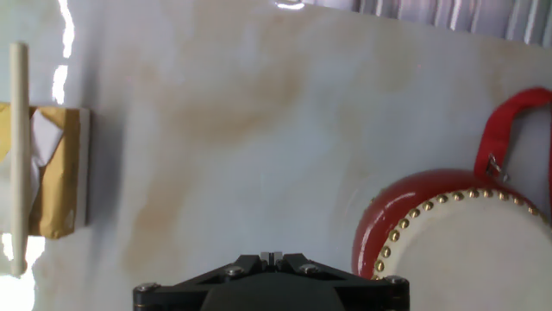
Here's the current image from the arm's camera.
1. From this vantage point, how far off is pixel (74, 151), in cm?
38.8 centimetres
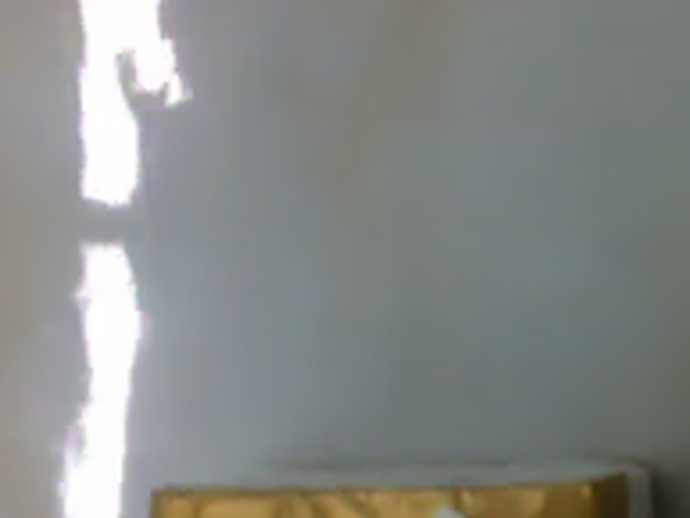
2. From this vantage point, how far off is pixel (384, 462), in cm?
34.1 centimetres
